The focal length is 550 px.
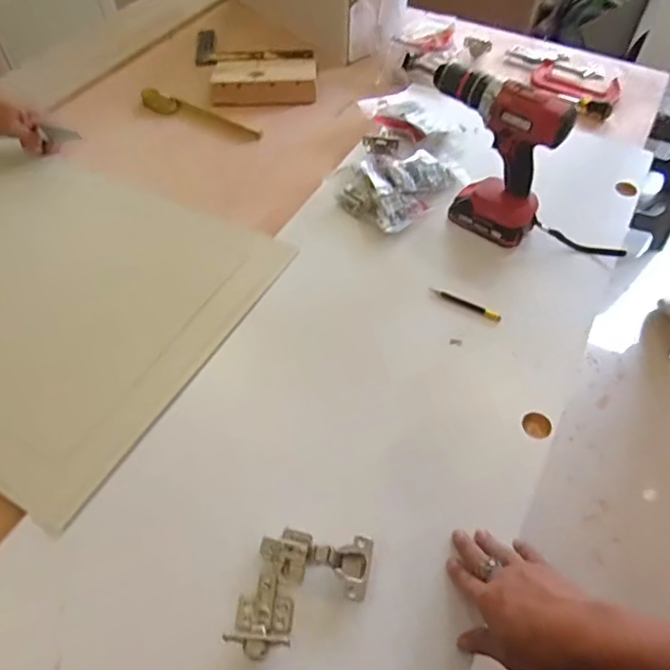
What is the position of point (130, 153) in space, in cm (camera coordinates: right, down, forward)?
(-35.6, -31.6, 95.1)

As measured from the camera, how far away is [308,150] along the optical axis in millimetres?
1040

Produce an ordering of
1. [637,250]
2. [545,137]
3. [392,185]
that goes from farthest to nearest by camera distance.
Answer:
[637,250] → [392,185] → [545,137]

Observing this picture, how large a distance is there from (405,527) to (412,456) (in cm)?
8.5

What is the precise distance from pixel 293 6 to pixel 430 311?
0.835 metres

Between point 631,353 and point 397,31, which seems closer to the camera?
point 397,31

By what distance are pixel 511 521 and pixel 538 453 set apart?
0.302 ft

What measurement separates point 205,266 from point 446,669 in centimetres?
56.3

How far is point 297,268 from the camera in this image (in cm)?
79.6

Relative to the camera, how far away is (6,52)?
5.166ft

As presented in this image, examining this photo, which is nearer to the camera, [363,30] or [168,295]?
[168,295]

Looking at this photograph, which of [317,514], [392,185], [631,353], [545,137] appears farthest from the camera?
[631,353]

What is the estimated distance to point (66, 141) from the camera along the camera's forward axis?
98.2cm

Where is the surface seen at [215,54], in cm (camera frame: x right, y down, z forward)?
(-26.2, -61.4, 119.5)

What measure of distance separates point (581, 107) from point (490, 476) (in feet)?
2.653

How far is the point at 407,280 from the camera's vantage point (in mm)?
783

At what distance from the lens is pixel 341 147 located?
1.053 meters

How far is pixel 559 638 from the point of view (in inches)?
16.52

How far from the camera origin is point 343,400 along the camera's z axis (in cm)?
67.3

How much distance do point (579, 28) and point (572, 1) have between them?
33.5 cm

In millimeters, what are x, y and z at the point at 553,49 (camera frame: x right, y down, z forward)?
(475, -619, 1186)

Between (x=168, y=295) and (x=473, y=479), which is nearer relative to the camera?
(x=473, y=479)

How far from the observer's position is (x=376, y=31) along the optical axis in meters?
1.158
